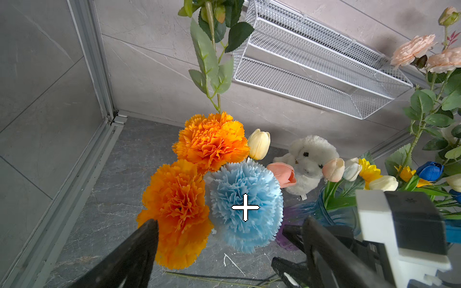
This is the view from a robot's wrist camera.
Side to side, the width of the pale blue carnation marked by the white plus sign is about 6.2 cm.
